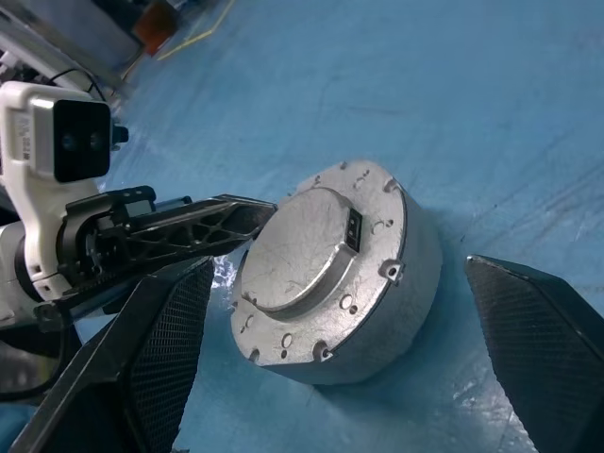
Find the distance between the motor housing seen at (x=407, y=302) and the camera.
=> ~127 mm
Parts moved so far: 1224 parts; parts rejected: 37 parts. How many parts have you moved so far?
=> 1224 parts
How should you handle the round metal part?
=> Grip it firmly around its sides and keep it level, since smooth metal can slip.
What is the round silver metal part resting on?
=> A blue surface
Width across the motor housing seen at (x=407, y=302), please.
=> ~77 mm
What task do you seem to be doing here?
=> Handling a round metal part
